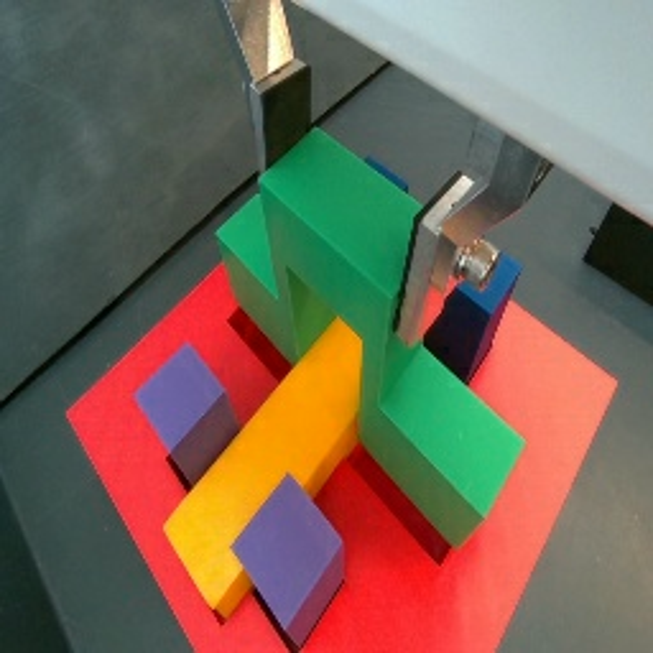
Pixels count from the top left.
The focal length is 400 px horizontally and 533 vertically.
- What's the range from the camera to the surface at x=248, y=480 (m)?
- The surface at x=248, y=480 appears at a camera distance of 0.184 m.
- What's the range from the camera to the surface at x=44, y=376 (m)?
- The surface at x=44, y=376 appears at a camera distance of 0.313 m.
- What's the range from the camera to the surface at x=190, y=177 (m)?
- The surface at x=190, y=177 appears at a camera distance of 0.362 m.
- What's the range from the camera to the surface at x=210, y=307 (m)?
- The surface at x=210, y=307 appears at a camera distance of 0.264 m.
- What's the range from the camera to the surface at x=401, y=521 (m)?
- The surface at x=401, y=521 appears at a camera distance of 0.214 m.
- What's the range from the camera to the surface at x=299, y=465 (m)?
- The surface at x=299, y=465 appears at a camera distance of 0.186 m.
